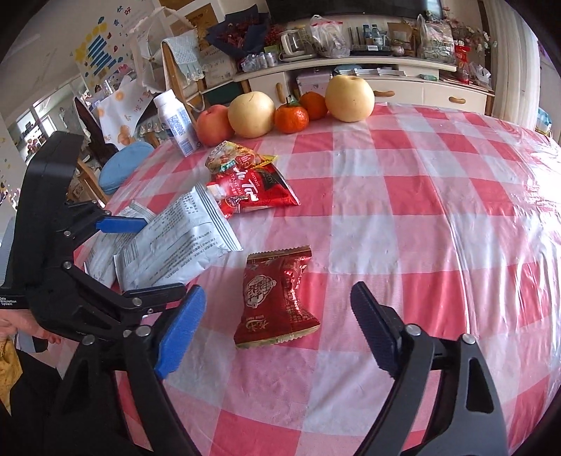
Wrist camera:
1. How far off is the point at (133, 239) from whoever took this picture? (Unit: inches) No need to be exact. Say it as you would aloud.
Eight inches.
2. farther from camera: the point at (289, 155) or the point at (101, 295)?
The point at (289, 155).
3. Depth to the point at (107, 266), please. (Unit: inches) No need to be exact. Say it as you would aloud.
Eight inches.
